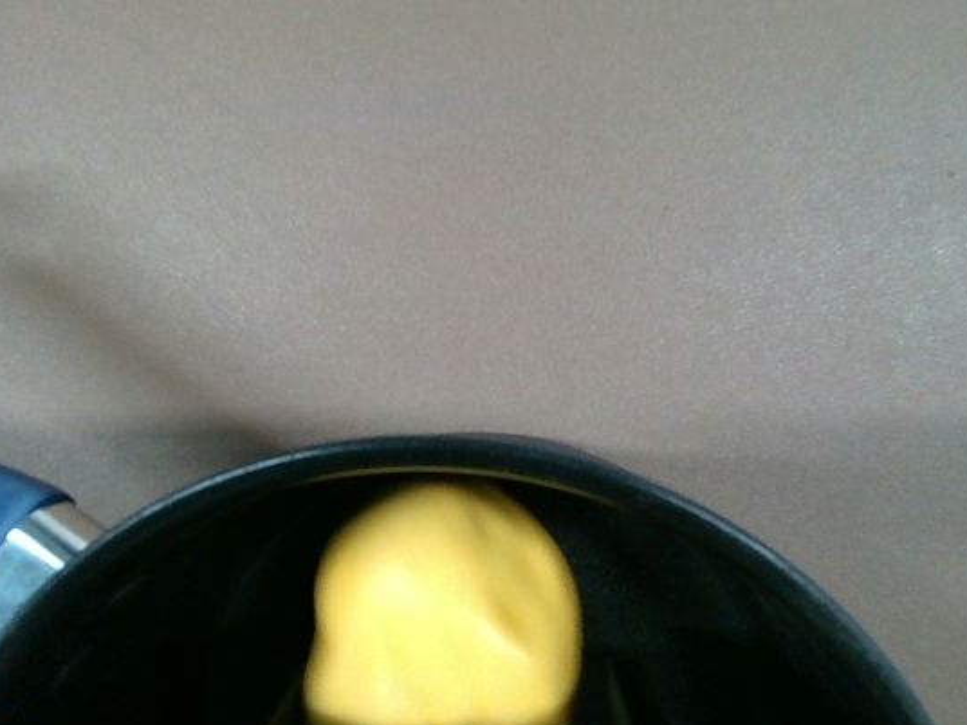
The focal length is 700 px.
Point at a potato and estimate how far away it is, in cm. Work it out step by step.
Pixel: (444, 677)
Edge pixels: (305, 674), (580, 674)
Apparent span = 580 - 305 = 275 px
Physical span ~ 5.6 cm
Depth = focal length * physical span / apparent span = 700 * 5.6 / 275 = 14.3 cm
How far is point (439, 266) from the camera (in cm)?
18.0
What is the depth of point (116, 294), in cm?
18.7
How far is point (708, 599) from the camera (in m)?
0.167
